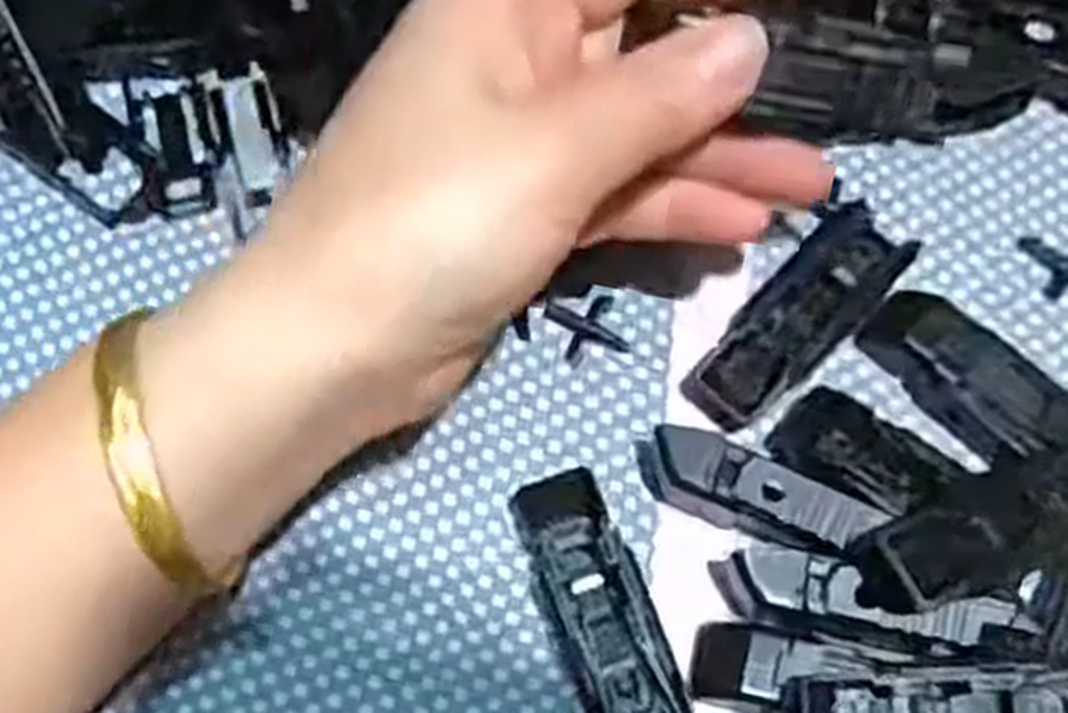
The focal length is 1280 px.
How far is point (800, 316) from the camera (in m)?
0.31
